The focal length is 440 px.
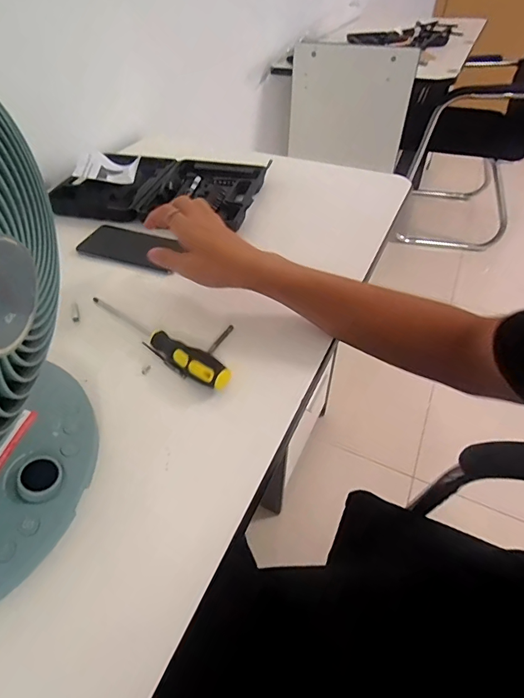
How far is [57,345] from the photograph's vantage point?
0.480 meters

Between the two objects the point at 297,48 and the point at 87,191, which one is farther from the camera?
the point at 297,48

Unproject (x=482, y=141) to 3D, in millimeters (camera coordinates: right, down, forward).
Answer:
(807, -768, 1639)

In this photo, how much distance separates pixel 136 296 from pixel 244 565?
1.100 feet

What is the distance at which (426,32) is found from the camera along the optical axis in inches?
58.82

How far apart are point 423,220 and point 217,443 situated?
5.903 ft

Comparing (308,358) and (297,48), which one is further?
(297,48)

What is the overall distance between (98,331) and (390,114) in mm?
1262

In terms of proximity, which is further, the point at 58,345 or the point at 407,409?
the point at 407,409

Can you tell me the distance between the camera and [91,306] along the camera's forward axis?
0.527 meters

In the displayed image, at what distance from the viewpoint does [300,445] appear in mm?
1204

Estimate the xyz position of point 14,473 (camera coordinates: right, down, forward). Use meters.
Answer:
(-0.186, 0.093, 0.322)

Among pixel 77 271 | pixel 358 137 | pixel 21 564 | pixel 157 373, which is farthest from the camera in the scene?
pixel 358 137

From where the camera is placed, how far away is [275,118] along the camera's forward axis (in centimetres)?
145.0

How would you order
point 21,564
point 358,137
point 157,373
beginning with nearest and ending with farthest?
1. point 21,564
2. point 157,373
3. point 358,137

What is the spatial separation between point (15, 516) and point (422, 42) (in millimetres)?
1810

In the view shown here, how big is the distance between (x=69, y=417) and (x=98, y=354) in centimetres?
11.8

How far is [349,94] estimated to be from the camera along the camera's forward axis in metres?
1.336

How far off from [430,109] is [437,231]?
0.551 metres

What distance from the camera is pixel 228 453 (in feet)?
1.519

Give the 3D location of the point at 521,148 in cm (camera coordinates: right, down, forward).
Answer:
(89.8, -70.1, 156.5)

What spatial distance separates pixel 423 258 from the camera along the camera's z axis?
72.85 inches

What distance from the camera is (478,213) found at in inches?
79.28
